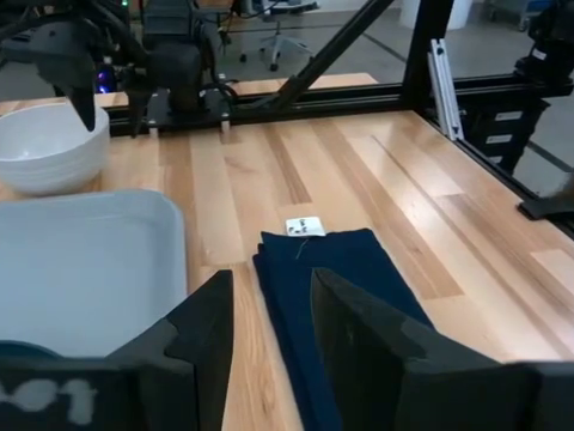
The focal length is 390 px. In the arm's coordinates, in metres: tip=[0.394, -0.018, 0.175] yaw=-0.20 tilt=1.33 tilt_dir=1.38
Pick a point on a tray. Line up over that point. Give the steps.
Tray: at (50, 273)
Where the gripper would land: below the image
Error right in the image ≈ -0.195 m
Error up in the image ≈ 0.191 m
Image right, in the arm's axes = (cos(yaw), sin(yaw)) = (cos(-0.20), sin(-0.20)) = (0.980, -0.199)
Image up, in the arm's axes = (-sin(yaw), cos(yaw)) = (0.199, 0.980)
Move = error right * image right + error up * image up = -0.195 * (0.980, -0.199) + 0.191 * (0.199, 0.980) = (-0.153, 0.226) m
New position = tip + move = (0.394, -0.018) + (-0.153, 0.226) = (0.241, 0.208) m
Distance to move = sqrt((-0.153)^2 + 0.226^2) = 0.273 m
Lined up already (within 0.02 m)? 0.273 >= 0.02, so no
